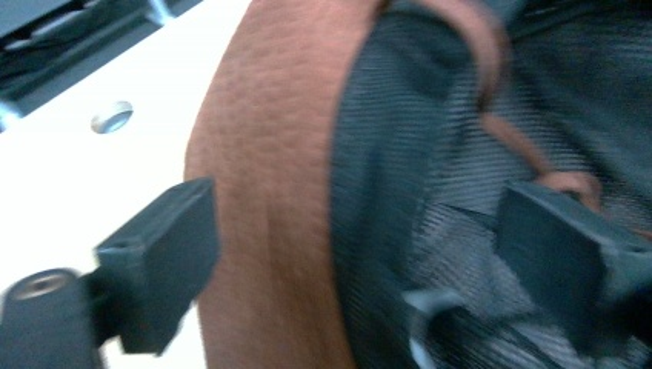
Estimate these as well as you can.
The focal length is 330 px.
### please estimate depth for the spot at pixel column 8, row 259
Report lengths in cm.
27

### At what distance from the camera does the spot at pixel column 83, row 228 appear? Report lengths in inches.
11

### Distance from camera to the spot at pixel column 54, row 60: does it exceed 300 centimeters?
No.

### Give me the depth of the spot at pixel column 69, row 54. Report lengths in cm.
151

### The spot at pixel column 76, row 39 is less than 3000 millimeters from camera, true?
Yes.

